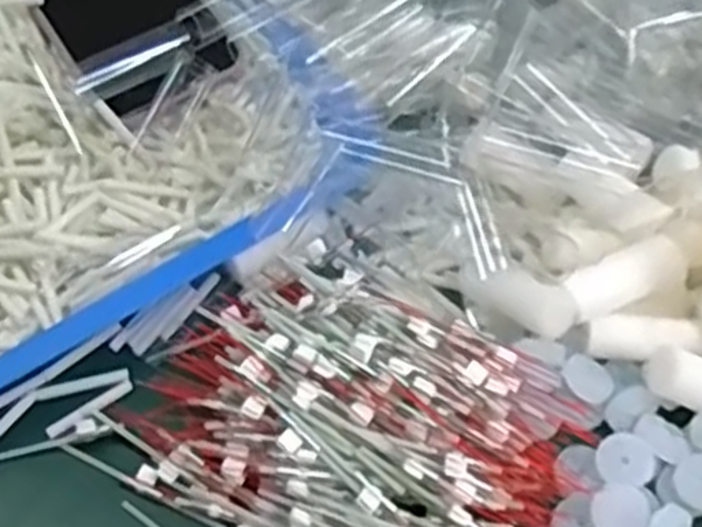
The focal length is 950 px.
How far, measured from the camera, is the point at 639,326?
0.410 m

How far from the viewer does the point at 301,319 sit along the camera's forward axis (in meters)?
0.386

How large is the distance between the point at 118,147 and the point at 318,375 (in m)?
0.147

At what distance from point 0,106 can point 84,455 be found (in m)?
0.160

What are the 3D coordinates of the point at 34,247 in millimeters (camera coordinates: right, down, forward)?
(-136, -7, 395)

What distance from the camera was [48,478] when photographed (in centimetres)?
37.5

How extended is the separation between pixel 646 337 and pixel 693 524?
0.246ft

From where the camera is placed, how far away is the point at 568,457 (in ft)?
1.278

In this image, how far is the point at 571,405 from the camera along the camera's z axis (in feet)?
1.326

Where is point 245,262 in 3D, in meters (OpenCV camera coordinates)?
(-0.047, -0.001, 0.420)

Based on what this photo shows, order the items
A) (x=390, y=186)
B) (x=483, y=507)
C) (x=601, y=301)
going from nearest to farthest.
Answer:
1. (x=483, y=507)
2. (x=601, y=301)
3. (x=390, y=186)

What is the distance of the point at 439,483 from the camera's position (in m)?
0.362

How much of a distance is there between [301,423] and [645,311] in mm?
154

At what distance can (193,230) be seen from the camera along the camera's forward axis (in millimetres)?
421

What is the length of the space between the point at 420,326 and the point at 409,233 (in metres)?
0.077

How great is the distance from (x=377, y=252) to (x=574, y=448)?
120 mm

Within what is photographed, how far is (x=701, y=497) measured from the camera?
383 millimetres

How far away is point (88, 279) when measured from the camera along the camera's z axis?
0.408 metres

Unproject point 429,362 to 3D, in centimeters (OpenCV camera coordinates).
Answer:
(2.9, 3.8, 37.3)

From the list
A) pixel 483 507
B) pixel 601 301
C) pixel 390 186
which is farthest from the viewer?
pixel 390 186

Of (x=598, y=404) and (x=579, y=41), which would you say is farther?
(x=579, y=41)

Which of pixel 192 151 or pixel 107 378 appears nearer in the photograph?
pixel 107 378

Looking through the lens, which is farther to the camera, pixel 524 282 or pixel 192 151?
pixel 192 151
